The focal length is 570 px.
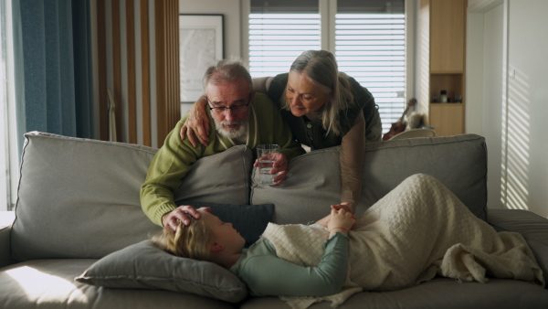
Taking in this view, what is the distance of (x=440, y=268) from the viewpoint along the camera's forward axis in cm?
198

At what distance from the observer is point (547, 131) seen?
4.23 meters

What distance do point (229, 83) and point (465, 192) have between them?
1.07 metres

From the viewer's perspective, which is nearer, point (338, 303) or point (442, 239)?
point (338, 303)

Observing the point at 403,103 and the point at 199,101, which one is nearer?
the point at 199,101

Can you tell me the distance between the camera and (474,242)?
80.0 inches

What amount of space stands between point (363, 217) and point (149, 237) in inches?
32.5

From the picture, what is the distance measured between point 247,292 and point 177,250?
0.27 metres

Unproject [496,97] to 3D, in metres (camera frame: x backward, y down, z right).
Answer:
(-5.58, -0.56, 2.19)

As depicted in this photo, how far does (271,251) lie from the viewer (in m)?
1.93

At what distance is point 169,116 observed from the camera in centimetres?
454

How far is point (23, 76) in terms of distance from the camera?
3.09m

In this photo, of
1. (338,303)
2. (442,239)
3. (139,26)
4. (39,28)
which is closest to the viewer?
(338,303)

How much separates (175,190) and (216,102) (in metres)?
0.40

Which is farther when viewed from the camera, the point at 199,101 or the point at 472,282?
the point at 199,101

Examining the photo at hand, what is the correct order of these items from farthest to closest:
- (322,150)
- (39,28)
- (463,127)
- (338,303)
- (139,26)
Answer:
1. (463,127)
2. (139,26)
3. (39,28)
4. (322,150)
5. (338,303)

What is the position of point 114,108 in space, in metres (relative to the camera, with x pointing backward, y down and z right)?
(-4.10, -0.33, -1.15)

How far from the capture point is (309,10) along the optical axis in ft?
21.5

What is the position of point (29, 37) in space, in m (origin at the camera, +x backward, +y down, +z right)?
(-3.12, -0.65, -1.34)

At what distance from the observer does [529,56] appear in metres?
4.47

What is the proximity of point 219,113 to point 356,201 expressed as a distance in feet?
2.21

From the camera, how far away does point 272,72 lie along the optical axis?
6.69 m

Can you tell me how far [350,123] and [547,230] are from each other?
874 millimetres
